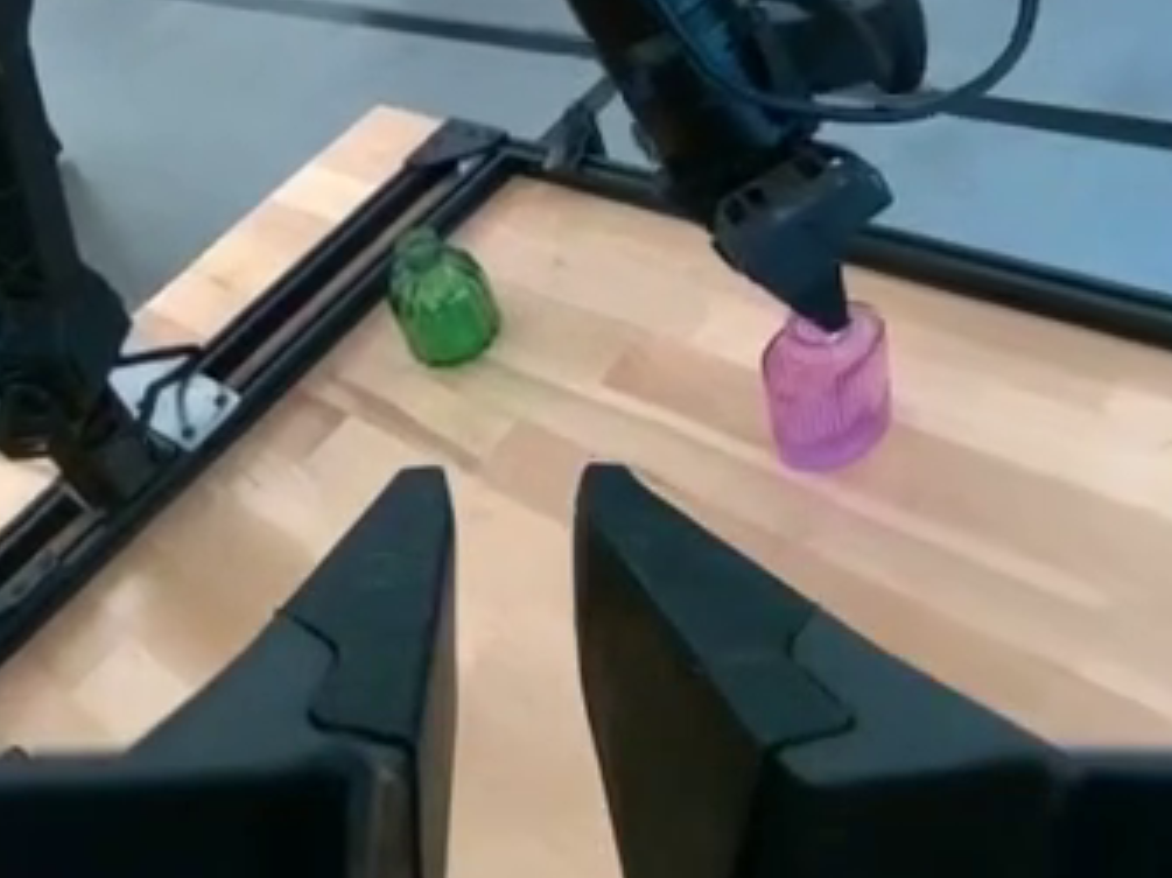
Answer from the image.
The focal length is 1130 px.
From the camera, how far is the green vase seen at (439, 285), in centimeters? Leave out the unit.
71.2

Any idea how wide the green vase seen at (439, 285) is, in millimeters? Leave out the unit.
60

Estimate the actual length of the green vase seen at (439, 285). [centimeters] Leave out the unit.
8.9

